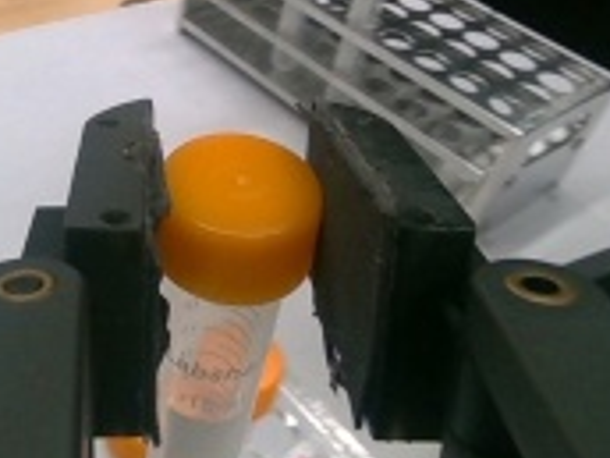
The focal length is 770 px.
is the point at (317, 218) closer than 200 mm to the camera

yes

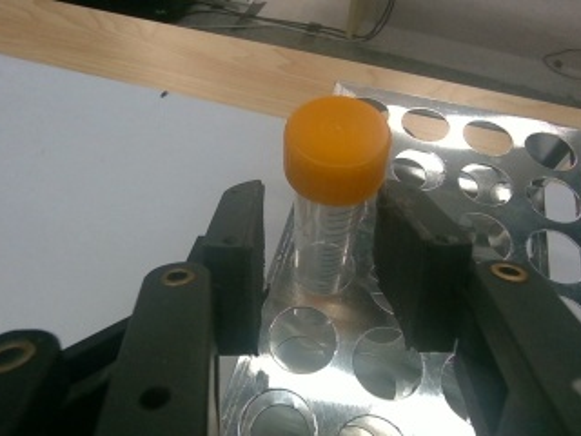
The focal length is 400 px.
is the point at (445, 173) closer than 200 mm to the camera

yes

